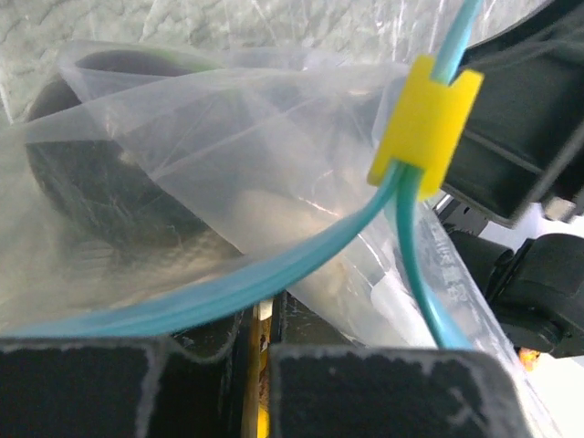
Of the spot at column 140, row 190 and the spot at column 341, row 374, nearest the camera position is the spot at column 341, row 374.
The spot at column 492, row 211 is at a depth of 6 inches.
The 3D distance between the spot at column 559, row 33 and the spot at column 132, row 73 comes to 6 inches.
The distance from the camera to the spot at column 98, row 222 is 7 inches.
